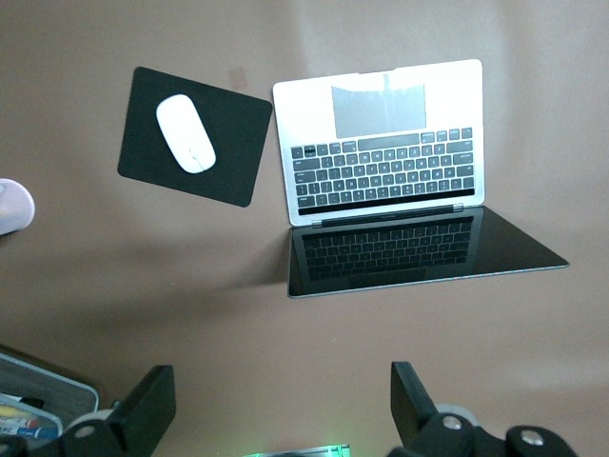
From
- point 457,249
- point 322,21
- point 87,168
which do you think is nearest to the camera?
point 457,249

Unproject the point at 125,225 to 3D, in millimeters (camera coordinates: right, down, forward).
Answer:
(-285, -11, 573)

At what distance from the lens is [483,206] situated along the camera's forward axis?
1.871 ft

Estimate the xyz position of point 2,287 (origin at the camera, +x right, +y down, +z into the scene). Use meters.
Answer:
(-0.492, 0.088, 0.590)

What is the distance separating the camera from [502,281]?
60.0cm

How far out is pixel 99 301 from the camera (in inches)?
23.53

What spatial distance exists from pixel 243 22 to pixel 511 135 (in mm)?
429

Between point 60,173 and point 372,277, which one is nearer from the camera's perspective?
point 372,277

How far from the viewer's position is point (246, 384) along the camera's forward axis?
0.63 metres

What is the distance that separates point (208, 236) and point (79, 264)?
0.21m

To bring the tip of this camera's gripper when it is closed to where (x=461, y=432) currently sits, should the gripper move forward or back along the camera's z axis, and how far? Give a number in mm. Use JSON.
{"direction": "back", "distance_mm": 65}

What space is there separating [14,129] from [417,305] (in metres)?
0.68

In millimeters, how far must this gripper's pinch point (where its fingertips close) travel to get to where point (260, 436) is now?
578

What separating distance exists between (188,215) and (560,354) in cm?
66.5

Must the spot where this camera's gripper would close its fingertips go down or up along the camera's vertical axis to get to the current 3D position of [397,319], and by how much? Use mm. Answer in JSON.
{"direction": "down", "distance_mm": 82}

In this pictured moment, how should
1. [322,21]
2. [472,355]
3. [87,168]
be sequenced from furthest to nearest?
[472,355] → [87,168] → [322,21]

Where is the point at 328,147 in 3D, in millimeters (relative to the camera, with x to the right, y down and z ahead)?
(32, -127, 549)

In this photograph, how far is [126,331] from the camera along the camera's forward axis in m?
0.61

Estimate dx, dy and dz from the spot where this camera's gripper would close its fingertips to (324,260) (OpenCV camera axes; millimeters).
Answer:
(31, -27, 299)

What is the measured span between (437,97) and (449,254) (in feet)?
0.80

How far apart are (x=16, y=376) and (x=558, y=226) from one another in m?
0.89

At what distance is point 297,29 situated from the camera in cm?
52.0

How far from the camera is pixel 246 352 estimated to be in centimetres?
61.9

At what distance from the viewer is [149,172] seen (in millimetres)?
557

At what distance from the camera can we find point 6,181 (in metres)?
0.55

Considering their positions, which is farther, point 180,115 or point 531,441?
point 180,115

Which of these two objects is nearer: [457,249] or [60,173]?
[457,249]
